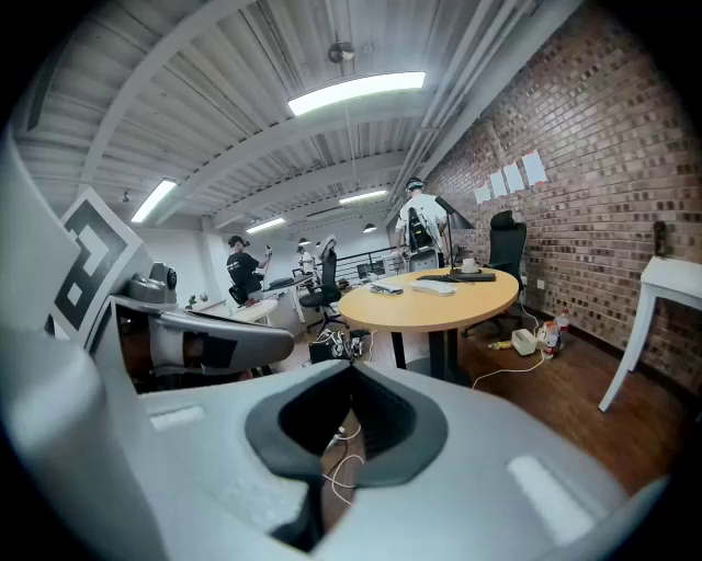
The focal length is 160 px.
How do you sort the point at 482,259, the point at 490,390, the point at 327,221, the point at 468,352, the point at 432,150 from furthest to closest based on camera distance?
the point at 327,221 → the point at 432,150 → the point at 482,259 → the point at 468,352 → the point at 490,390

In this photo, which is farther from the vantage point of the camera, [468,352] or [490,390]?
[468,352]

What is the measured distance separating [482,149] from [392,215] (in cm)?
343.8

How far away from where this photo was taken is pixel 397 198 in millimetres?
4713

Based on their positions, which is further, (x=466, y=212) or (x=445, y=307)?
(x=466, y=212)

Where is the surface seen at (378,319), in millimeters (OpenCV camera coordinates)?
(97, 149, 599)

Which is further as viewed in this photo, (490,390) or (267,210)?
(267,210)

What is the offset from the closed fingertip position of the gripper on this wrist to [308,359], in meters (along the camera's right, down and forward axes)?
(-0.501, 0.882, 1.666)

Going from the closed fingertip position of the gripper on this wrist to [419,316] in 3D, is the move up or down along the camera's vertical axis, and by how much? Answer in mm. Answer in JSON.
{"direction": "down", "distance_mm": 75}

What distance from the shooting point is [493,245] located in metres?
1.429

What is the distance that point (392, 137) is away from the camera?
97.09 inches

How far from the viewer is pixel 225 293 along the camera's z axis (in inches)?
146.68

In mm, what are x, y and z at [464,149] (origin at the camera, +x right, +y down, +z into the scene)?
(1586, -1846, 1724)

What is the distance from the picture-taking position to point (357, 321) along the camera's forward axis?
2.088 feet

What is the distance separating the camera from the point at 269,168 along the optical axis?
2.596m

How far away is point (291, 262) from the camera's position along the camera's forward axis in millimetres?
5365

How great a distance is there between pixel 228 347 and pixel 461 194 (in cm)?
313.2

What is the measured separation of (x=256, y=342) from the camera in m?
0.107

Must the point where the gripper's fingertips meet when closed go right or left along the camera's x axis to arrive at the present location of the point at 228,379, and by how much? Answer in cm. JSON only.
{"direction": "left", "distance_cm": 8.5}

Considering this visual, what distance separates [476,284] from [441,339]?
1.043ft

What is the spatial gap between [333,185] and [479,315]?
180.24 inches

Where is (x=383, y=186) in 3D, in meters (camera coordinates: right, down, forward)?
(0.945, -2.864, 4.692)

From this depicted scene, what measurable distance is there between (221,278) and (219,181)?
244.4 centimetres

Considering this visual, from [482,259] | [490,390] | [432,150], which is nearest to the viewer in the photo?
[490,390]

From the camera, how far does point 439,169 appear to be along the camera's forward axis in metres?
2.582

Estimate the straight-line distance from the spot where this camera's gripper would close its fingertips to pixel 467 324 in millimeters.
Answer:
503

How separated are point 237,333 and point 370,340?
6.283 feet
